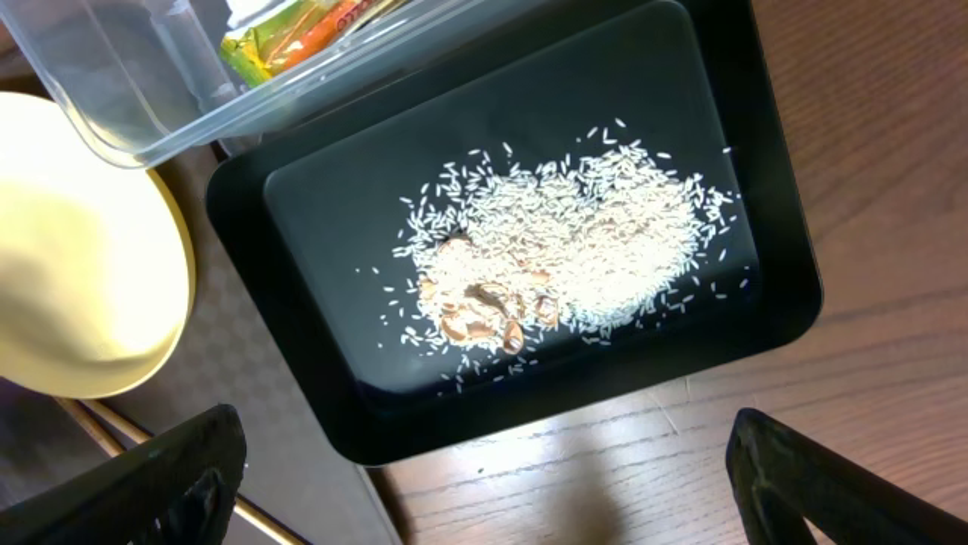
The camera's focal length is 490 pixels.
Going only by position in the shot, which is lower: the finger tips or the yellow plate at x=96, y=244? the finger tips
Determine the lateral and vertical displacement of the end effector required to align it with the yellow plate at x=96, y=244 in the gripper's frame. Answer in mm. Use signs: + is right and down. [-241, 40]
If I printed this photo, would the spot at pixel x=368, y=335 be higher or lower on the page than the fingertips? higher
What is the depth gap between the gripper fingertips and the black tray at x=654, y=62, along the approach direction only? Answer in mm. 194
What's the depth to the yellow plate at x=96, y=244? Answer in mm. 303
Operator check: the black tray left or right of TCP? right
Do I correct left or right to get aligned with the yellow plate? left
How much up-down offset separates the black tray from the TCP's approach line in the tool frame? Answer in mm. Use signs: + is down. -64
